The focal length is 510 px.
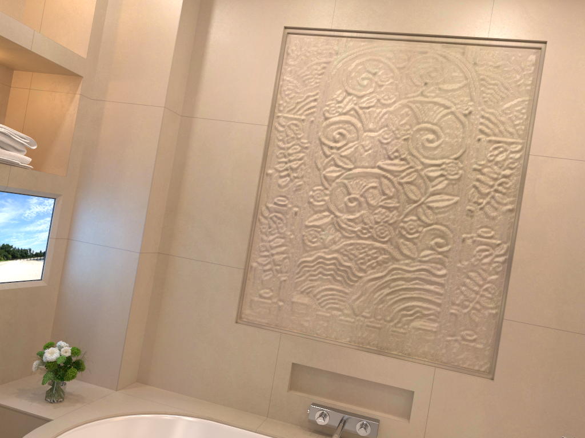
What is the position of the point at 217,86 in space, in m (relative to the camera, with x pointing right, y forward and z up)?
(-0.34, 2.30, 0.60)

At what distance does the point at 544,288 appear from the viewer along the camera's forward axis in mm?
1907

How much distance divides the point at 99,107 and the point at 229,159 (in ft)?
2.08

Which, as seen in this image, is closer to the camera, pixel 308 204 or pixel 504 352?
pixel 504 352

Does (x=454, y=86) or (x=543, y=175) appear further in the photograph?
(x=454, y=86)

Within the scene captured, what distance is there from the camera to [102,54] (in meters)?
2.29

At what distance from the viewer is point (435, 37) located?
2.08m

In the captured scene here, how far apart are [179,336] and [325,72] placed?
1.34 metres

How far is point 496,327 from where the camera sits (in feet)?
6.45

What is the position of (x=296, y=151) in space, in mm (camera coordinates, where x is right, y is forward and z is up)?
(16, 2213, 293)

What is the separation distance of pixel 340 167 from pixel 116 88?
106 cm

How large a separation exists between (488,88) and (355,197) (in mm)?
682

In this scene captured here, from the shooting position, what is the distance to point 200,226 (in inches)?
89.8

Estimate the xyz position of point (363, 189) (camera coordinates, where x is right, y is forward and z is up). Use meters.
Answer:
(0.30, 2.13, 0.12)

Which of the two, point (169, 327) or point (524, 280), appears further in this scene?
point (169, 327)

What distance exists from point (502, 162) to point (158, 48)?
1.52 m

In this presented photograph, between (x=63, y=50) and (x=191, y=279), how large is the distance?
43.3 inches

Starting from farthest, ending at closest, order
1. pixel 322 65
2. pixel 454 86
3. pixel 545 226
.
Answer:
1. pixel 322 65
2. pixel 454 86
3. pixel 545 226

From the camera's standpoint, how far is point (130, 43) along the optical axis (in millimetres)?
2254

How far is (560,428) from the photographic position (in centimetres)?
187

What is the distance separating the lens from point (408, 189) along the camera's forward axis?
82.1 inches

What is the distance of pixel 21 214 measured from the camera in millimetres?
2025

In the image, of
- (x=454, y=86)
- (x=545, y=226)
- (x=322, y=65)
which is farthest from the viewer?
(x=322, y=65)
